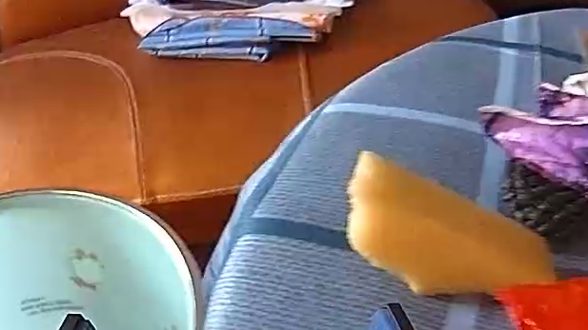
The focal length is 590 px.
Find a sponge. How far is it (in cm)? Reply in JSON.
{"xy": [416, 229], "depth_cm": 19.6}
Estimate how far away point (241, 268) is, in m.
0.239
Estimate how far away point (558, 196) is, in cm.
21.8
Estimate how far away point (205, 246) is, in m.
0.878
